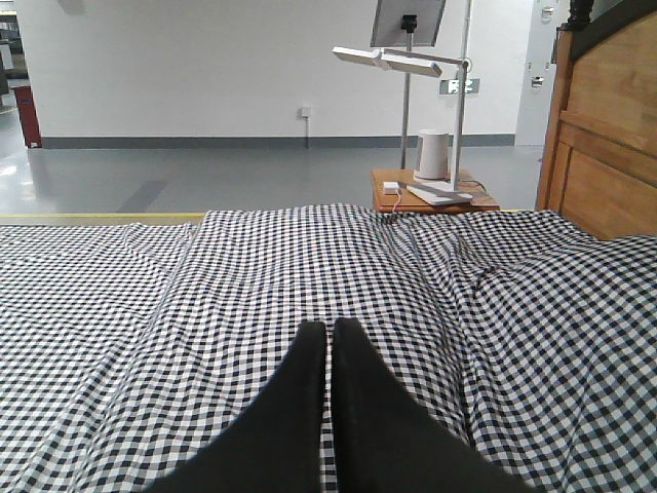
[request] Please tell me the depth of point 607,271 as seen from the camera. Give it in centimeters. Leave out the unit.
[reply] 83
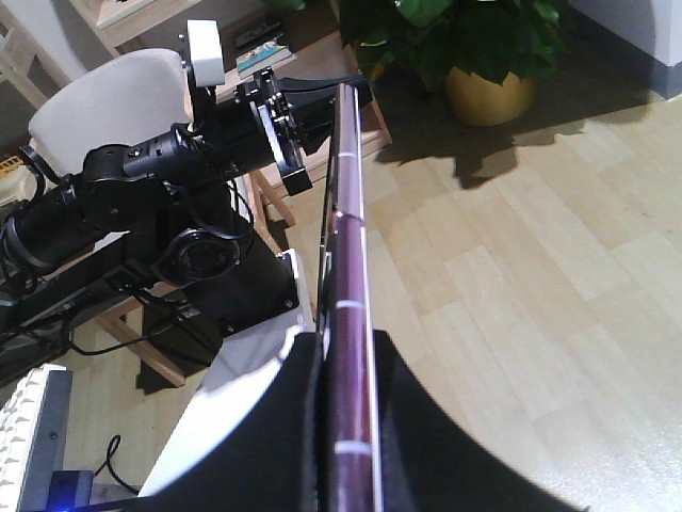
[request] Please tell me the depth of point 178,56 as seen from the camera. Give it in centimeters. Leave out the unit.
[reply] 141
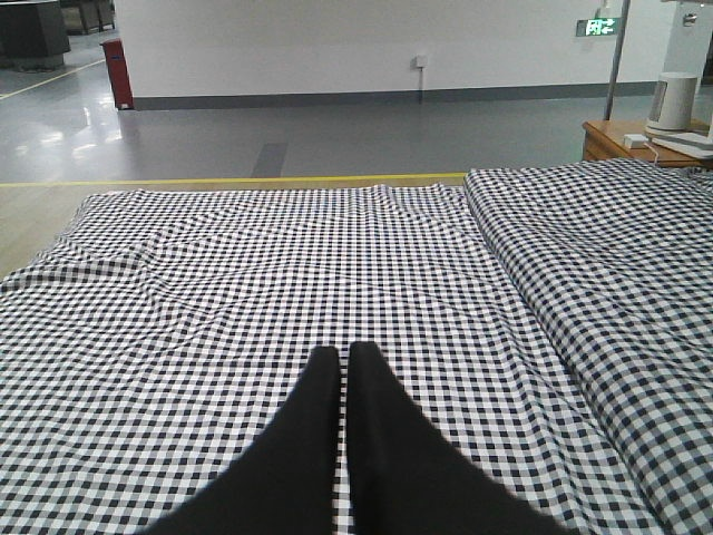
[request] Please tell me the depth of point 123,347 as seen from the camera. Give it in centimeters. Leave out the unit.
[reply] 90
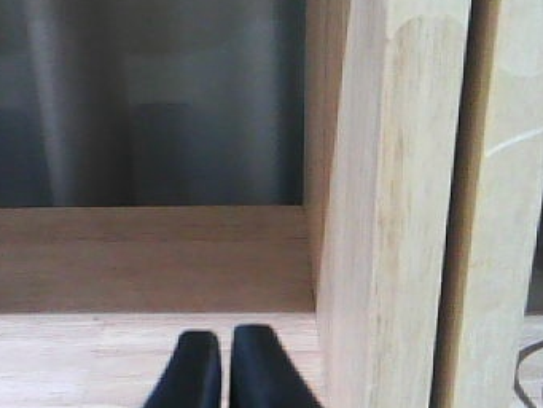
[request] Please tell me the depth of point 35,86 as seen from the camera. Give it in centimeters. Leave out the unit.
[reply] 58
